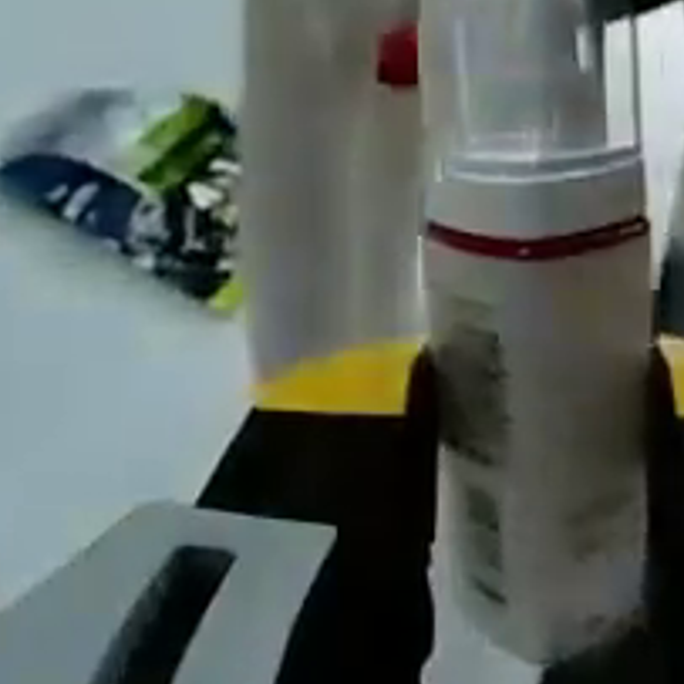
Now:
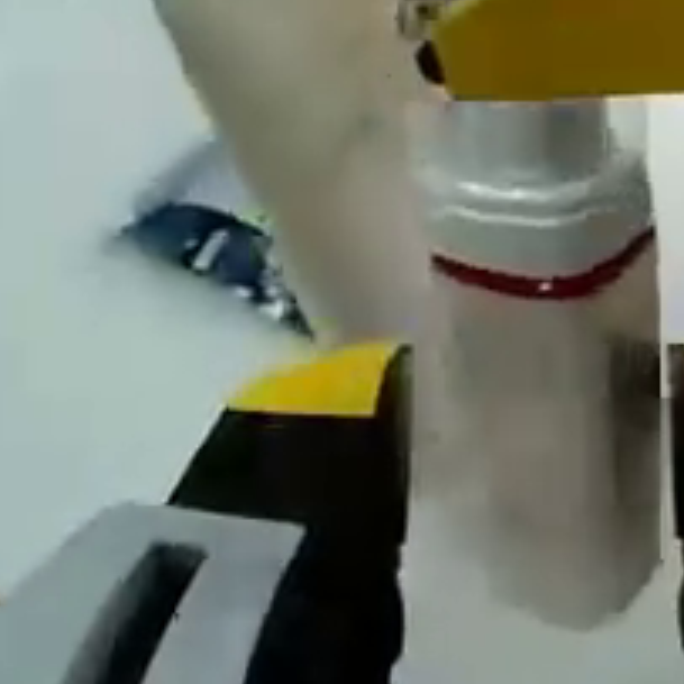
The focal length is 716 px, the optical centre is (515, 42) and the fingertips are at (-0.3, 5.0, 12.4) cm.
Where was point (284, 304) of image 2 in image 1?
[155, 259]
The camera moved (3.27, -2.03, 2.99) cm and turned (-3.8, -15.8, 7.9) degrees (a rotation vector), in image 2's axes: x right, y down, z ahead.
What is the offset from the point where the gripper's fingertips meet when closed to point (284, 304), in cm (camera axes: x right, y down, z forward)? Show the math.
Match in image 1: (155, 259)
Lens distortion: too large to triangulate
Depth by eye ≈ 26.5 cm
Right of the camera ≈ -9.3 cm
Down from the camera ≈ 10.6 cm
Offset = (right, down, depth) - fingertips = (-9.3, 10.6, 26.5) - (-0.3, 5.0, 12.4) = (-9.0, 5.6, 14.1) cm
Would the fingertips close on that exact spot? no
